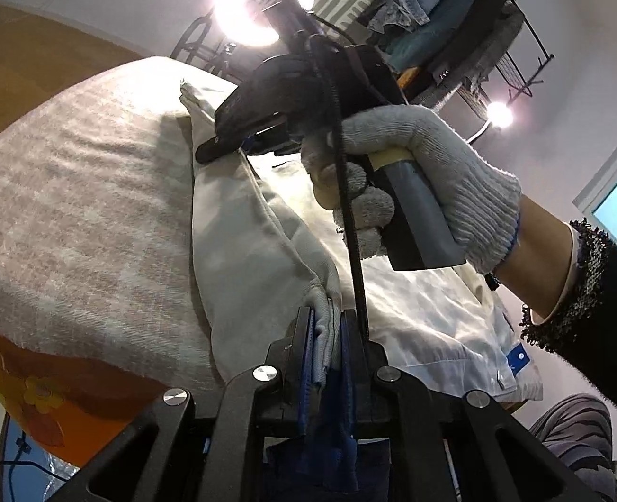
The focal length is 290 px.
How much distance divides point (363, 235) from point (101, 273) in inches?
6.59

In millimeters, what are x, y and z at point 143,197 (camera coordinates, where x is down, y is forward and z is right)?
(-43, 210, -137)

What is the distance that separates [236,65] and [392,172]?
1164mm

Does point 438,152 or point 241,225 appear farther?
point 241,225

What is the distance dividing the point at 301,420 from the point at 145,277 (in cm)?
14.7

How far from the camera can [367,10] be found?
0.87 m

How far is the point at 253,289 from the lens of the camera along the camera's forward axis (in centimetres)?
15.8

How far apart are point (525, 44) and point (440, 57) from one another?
0.84 m

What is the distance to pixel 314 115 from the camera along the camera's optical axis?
0.15 meters

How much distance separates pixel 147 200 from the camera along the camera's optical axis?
0.21 m

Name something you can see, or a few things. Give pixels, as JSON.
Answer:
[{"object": "jacket", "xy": [248, 247]}]

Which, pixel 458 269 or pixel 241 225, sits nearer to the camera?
pixel 241 225

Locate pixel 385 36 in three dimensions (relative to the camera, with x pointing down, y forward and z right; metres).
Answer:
(-0.850, 0.889, 0.295)

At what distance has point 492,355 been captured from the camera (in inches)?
14.07

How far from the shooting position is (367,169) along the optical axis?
0.526 feet

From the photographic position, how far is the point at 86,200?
6.97 inches

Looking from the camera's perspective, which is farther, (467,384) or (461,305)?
(461,305)

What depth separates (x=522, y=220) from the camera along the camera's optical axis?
0.450ft
